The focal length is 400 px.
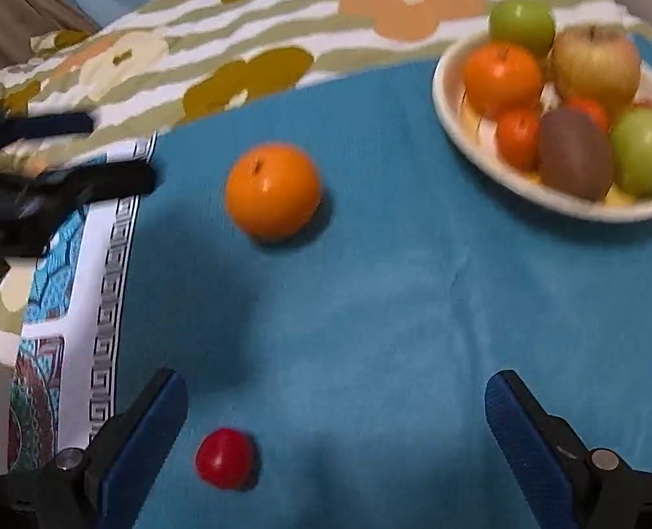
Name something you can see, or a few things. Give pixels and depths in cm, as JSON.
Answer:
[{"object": "cream bowl", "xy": [559, 201], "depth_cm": 18.5}, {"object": "blue cloth", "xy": [462, 318], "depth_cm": 20.8}, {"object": "orange", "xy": [272, 191], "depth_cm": 22.3}]

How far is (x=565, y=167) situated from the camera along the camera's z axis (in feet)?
0.59

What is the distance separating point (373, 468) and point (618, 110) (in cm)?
28.3

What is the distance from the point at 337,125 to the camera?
0.29 m

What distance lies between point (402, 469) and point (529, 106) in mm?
239

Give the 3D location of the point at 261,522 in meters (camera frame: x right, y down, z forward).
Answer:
(-0.036, 0.140, 0.182)

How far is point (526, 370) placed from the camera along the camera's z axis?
0.19 meters

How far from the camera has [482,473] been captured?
0.17 metres

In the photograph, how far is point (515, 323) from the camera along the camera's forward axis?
19.9cm

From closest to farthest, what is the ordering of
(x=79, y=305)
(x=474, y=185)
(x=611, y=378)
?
1. (x=611, y=378)
2. (x=474, y=185)
3. (x=79, y=305)

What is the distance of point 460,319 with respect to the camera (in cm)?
20.8

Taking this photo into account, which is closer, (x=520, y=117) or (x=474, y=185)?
(x=520, y=117)

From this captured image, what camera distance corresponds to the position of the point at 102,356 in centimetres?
25.3

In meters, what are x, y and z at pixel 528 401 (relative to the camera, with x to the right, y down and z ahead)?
(0.051, 0.035, 0.088)

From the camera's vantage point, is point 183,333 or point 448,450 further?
point 183,333

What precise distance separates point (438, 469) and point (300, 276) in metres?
0.14

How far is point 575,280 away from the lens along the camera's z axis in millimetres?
199

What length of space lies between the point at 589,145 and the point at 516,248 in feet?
0.25
